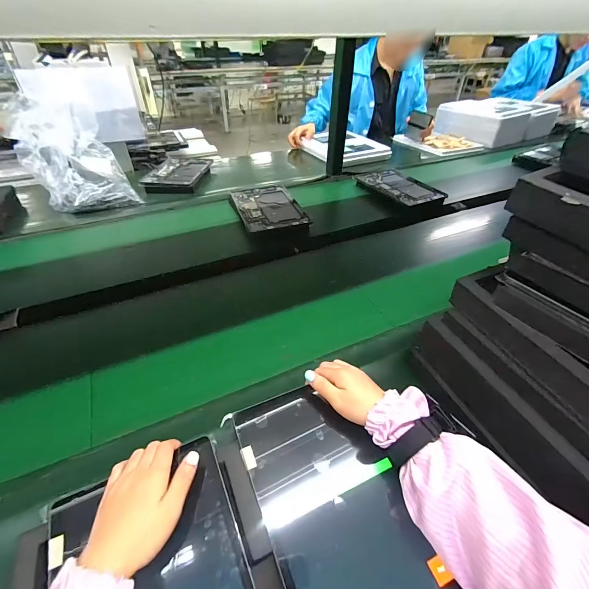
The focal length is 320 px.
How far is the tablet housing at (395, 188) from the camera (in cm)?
102.7
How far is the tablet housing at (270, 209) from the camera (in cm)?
89.7
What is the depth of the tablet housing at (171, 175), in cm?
109.8
